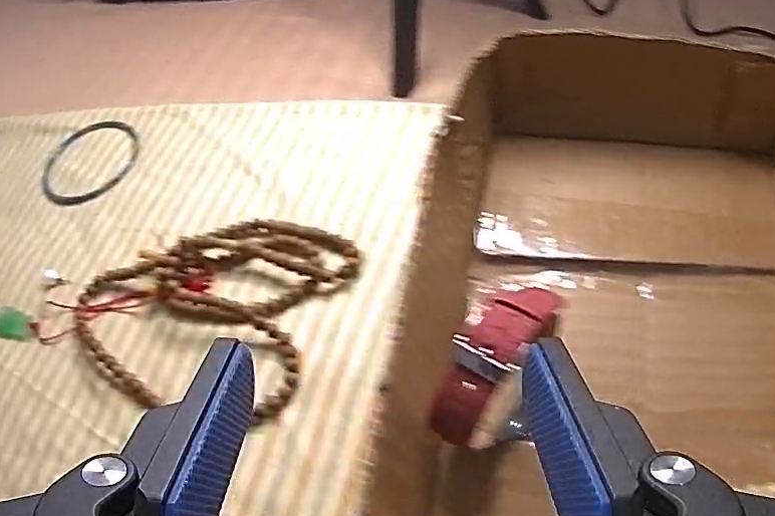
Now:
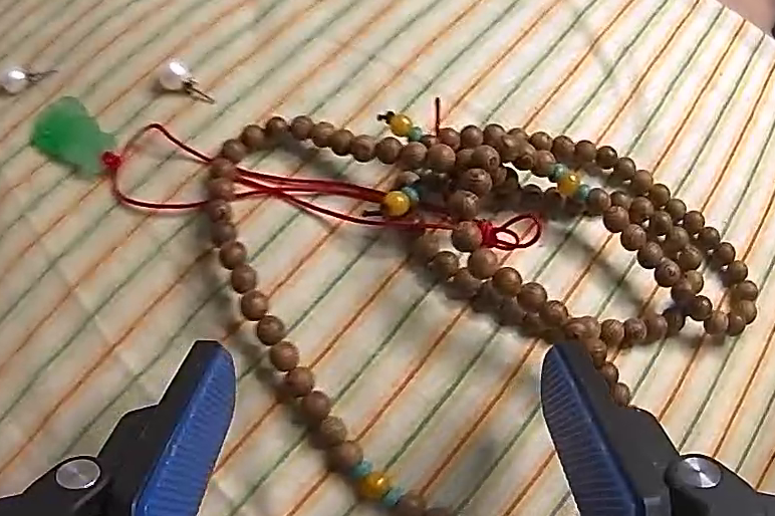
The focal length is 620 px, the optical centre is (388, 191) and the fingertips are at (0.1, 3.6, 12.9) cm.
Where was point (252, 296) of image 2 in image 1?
[103, 355]
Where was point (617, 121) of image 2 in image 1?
[268, 202]
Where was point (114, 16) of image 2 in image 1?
[18, 260]
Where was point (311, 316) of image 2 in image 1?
[134, 356]
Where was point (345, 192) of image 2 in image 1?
[134, 296]
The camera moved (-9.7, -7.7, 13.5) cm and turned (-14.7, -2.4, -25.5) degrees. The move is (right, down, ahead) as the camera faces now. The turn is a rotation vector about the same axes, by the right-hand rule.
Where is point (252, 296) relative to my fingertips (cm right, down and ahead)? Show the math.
Match in image 1: (103, 355)
Lens distortion: noticeable, but triangulation still works here
Corrected for the turn = (103, 355) rotated by (14.7, 2.4, 25.5) degrees = (128, 68)
Shift in y = 68 − 296 = -228 px
Pixels from centre = 68 − 191 = -123 px
Depth = (focal length × move down − pixels from centre × move ahead) / shift = (620 × (-7.7) − (-123) × 13.5) / (-228) = (-4774 − (-1660.5)) / (-228) = -3113.5 / (-228) = 13.7 cm
Right of the camera ≈ -3.1 cm
Down from the camera ≈ 2.4 cm
Offset = (right, down, depth) − fingertips = (-3.1, 2.4, 13.7) − (0.1, 3.6, 12.9) = (-3.2, -1.2, 0.8) cm
Would the fingertips close on that exact spot? maybe
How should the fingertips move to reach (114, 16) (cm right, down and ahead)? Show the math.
Match in image 1: (18, 260)
Lens distortion: too large to triangulate
Depth ≈ 17.8 cm
Right of the camera ≈ -8.7 cm
Down from the camera ≈ -5.6 cm
Offset = (right, down, depth) − fingertips = (-8.7, -5.6, 17.8) − (0.1, 3.6, 12.9) = (-8.8, -9.2, 4.9) cm
Would the fingertips close on that exact spot? no
